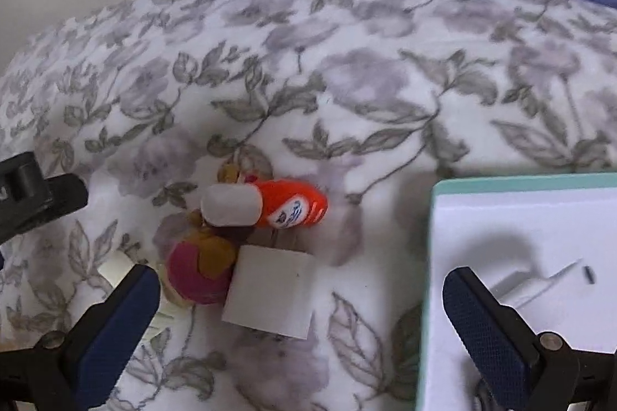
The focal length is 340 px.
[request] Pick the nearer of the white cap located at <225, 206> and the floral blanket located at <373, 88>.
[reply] The white cap, it seems.
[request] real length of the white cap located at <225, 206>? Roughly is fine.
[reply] Best guess, 3 centimetres.
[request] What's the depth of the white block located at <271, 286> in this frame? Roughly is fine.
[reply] Close to 16 centimetres.
